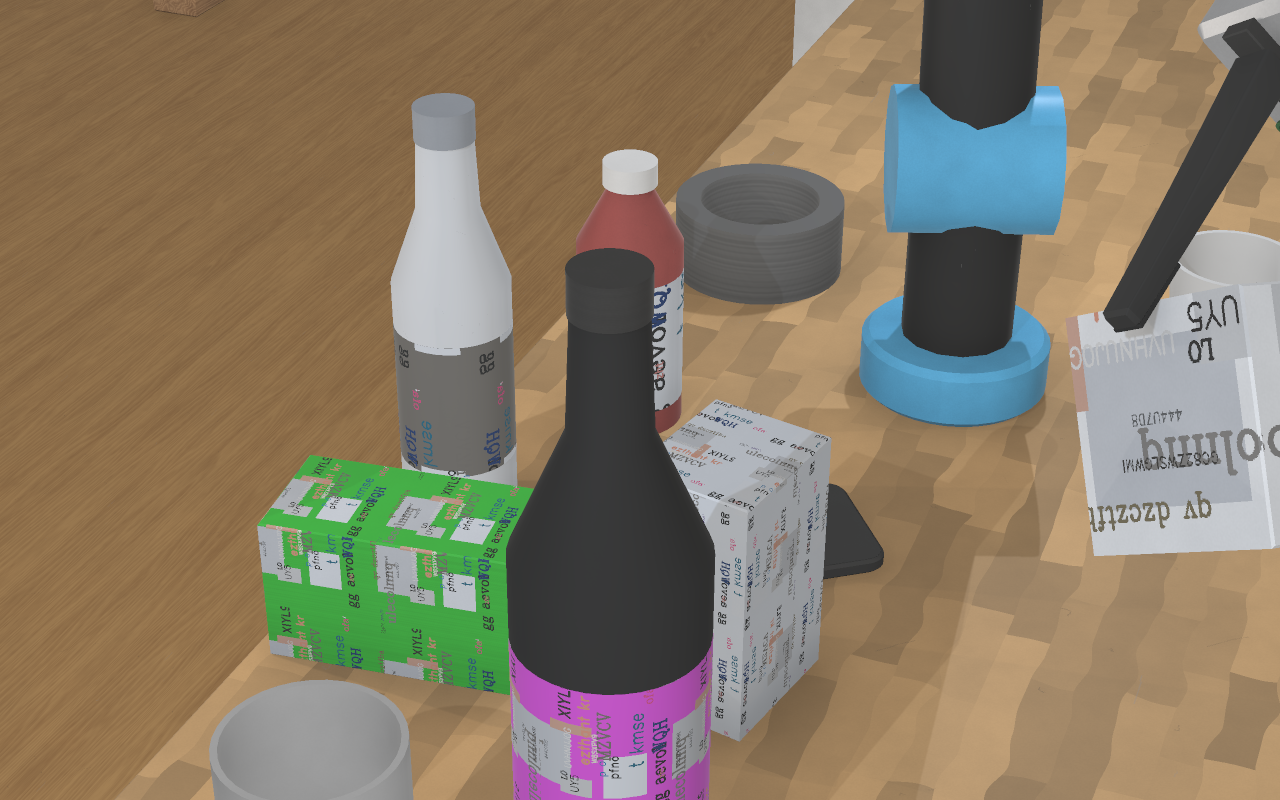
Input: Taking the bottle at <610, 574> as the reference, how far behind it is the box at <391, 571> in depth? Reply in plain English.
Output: Just about 24 centimeters.
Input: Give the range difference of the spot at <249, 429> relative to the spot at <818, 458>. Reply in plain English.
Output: The spot at <249, 429> is farther by 173 centimeters.
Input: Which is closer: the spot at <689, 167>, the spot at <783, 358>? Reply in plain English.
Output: Pretty sure it's the spot at <783, 358>.
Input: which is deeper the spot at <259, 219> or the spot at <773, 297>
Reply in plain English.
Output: The spot at <259, 219>, it's more distant.
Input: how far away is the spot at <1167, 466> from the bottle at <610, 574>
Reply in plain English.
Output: About 20 centimeters.
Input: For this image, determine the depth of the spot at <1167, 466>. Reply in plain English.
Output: 63 centimeters from the camera.
